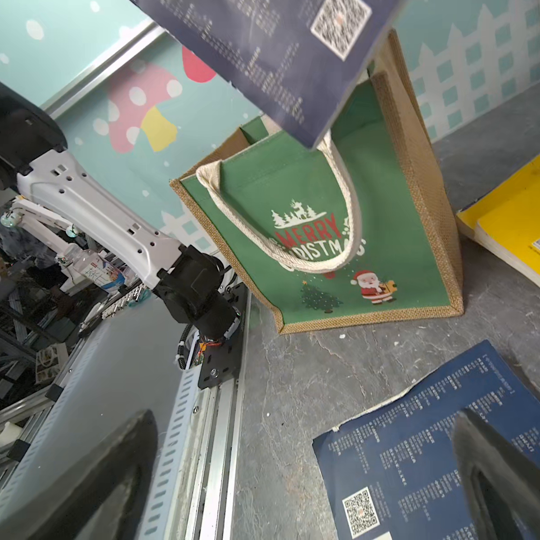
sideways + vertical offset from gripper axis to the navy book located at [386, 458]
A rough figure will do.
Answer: Right 7 centimetres and down 16 centimetres.
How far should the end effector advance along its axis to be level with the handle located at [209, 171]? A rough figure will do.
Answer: About 24 centimetres.
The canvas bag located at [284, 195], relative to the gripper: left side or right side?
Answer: Left.
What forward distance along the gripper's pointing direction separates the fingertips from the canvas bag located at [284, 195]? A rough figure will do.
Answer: About 23 centimetres.
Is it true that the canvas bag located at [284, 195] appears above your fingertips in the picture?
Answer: Yep.
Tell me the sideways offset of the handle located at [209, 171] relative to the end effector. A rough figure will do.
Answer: Left 10 centimetres.
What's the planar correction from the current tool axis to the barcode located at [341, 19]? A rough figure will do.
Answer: Right 2 centimetres and up 12 centimetres.
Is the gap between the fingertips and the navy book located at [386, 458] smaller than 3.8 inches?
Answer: Nope.
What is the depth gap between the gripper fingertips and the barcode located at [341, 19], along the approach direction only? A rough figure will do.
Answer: About 12 centimetres.
